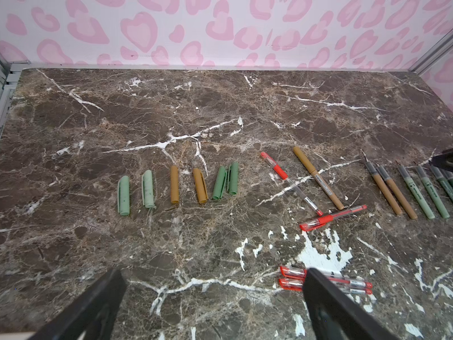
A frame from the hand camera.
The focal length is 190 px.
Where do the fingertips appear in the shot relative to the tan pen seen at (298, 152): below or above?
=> Below.
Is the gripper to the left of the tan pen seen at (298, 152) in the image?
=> Yes.
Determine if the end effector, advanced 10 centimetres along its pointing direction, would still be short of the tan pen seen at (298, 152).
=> Yes.
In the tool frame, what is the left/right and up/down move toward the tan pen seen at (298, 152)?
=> Right 17.7 centimetres; down 5.9 centimetres.
